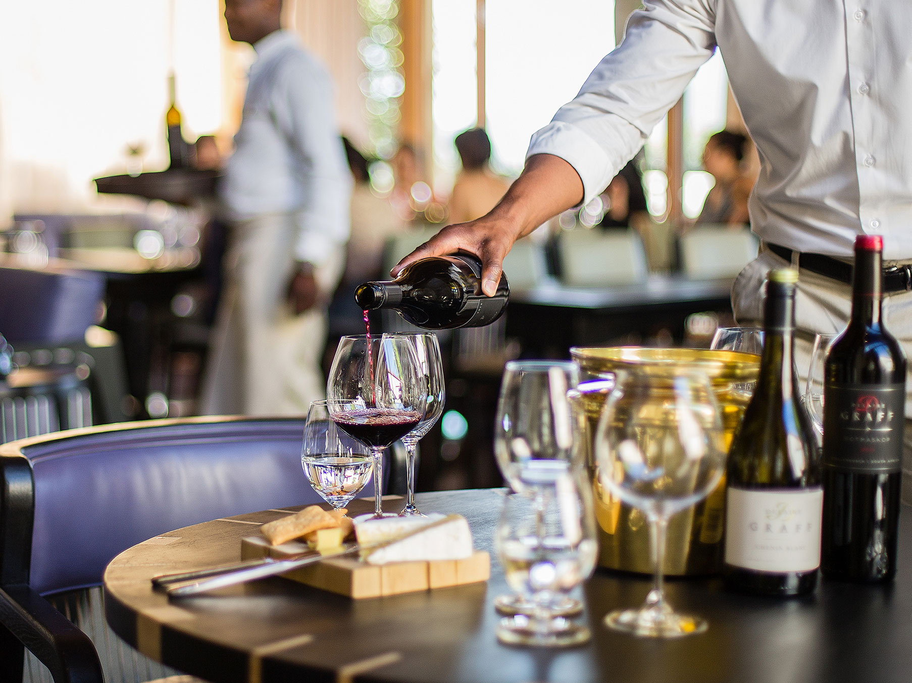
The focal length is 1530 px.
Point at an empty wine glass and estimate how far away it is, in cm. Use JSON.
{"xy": [659, 471], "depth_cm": 122.3}
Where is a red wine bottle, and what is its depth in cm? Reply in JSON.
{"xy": [862, 435], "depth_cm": 137.3}
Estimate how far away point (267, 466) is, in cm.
192.2
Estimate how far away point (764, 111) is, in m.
2.015
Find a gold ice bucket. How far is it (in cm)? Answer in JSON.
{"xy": [692, 521], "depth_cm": 138.3}
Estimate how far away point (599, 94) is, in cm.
207.0
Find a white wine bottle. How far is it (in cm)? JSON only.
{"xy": [774, 468], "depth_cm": 131.9}
